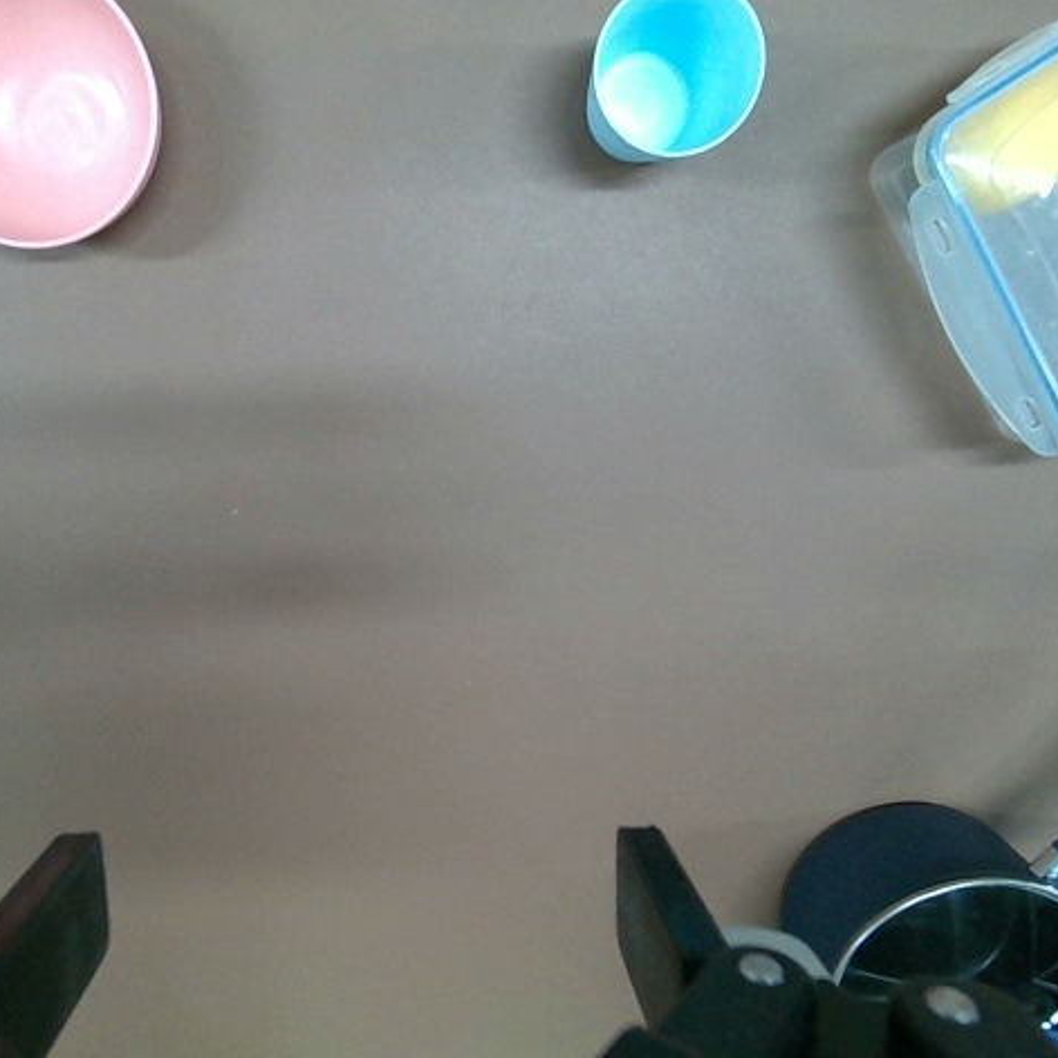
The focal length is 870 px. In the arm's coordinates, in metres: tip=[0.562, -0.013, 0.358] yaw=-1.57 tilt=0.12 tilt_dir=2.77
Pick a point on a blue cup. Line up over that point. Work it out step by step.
Blue cup: at (678, 70)
Spot straight below the gripper: (424, 486)
Error right in the image ≈ 0.134 m
Error up in the image ≈ 0.223 m
Image right, in the arm's axes = (cos(yaw), sin(yaw)) = (cos(-1.57), sin(-1.57)) = (0.001, -1.000)
Image up, in the arm's axes = (-sin(yaw), cos(yaw)) = (1.000, 0.001)
Move = error right × image right + error up × image up = 0.134 × (0.001, -1.000) + 0.223 × (1.000, 0.001) = (0.223, -0.134) m
New position = tip + move = (0.562, -0.013) + (0.223, -0.134) = (0.785, -0.147) m
Distance to move = √(0.223² + (-0.134)²) = 0.260 m
Lined up before moving (within 0.02 m)? 0.260 ≥ 0.02, so no
